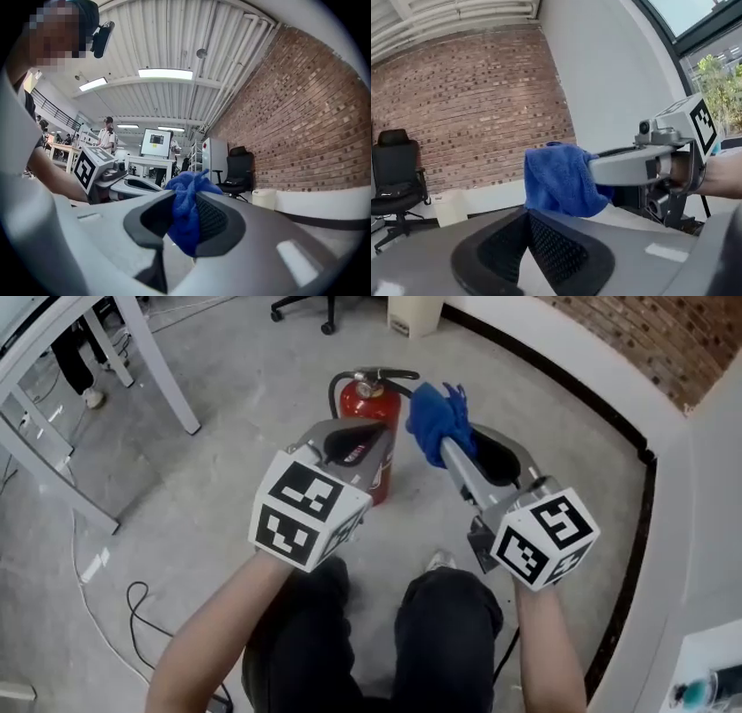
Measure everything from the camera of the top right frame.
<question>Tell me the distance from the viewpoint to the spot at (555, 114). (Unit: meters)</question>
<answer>1.583m</answer>
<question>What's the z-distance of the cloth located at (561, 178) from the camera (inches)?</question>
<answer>5.3in</answer>
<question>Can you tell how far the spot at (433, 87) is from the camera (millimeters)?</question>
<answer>1077mm</answer>
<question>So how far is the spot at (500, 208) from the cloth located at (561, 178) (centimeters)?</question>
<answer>138.9cm</answer>
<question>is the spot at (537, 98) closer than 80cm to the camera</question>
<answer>no</answer>
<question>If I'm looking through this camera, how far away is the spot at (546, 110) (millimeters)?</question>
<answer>1548mm</answer>
